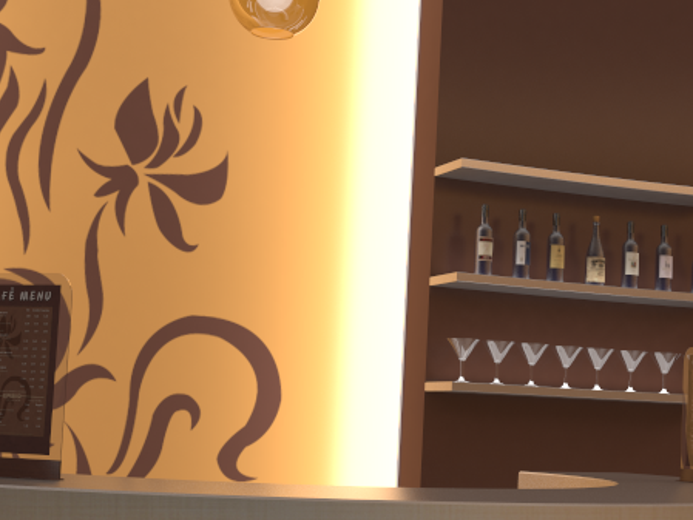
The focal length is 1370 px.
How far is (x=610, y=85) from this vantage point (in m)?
5.84

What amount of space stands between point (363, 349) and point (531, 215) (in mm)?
1045

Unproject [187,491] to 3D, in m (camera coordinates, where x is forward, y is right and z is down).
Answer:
(2.54, -0.29, 0.43)

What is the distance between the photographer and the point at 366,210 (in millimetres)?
6245

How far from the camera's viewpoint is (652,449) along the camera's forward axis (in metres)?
5.71

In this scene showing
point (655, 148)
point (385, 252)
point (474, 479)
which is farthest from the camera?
point (385, 252)

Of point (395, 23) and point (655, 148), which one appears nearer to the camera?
point (655, 148)

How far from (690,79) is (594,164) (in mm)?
616

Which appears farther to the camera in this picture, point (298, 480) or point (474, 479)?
point (298, 480)

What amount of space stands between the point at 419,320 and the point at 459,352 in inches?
10.9

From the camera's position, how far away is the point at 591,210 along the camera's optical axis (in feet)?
18.9

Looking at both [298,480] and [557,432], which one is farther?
[298,480]

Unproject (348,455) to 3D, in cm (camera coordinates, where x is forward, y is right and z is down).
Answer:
(610, 1, 87)

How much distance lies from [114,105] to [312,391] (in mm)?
1471

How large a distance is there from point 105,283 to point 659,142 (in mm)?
2410

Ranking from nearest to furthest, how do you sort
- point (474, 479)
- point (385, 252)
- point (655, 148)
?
point (474, 479)
point (655, 148)
point (385, 252)

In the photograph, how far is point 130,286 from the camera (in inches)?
224

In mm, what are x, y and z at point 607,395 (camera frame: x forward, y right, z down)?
(5416, 1047, 546)

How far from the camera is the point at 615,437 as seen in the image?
568 centimetres

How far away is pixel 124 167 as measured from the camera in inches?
225

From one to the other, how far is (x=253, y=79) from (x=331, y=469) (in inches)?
68.4

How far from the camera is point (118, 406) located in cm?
561

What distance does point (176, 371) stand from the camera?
575 centimetres
